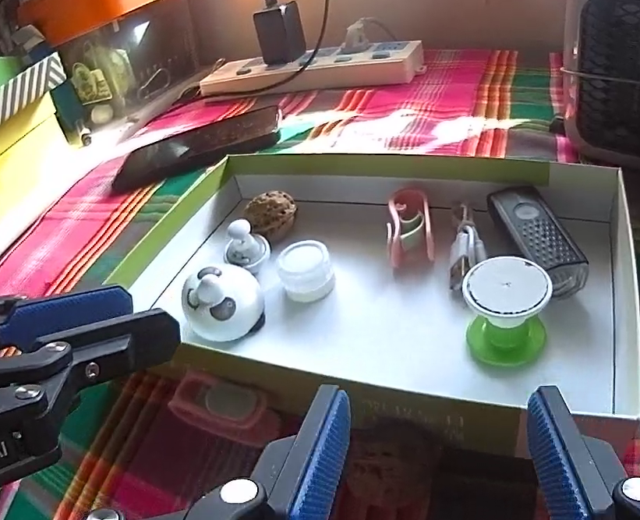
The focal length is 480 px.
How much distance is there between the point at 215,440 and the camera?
189mm

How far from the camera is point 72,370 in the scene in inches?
4.86

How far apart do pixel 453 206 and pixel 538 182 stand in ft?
0.154

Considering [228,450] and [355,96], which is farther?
[355,96]

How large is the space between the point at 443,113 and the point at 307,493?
13.65 inches

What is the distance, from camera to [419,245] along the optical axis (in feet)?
0.791

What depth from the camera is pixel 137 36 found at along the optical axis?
1.910 feet

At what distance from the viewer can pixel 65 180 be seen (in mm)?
483

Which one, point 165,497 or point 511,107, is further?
point 511,107

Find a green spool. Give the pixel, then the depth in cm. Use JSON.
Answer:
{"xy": [507, 304], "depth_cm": 16.0}

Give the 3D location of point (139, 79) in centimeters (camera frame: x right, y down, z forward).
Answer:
(-26.5, -24.8, 61.3)

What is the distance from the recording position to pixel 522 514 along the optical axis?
0.132m

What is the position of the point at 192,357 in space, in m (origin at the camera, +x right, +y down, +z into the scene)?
(-0.052, 0.038, 0.186)

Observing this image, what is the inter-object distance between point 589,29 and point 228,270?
0.239 meters

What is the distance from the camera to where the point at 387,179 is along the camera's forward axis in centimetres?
26.8

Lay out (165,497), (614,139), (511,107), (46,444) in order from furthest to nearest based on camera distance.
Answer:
(511,107)
(614,139)
(165,497)
(46,444)

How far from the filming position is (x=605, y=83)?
0.230 meters

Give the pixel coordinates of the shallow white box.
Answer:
[624, 300]

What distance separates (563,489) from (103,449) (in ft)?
0.658
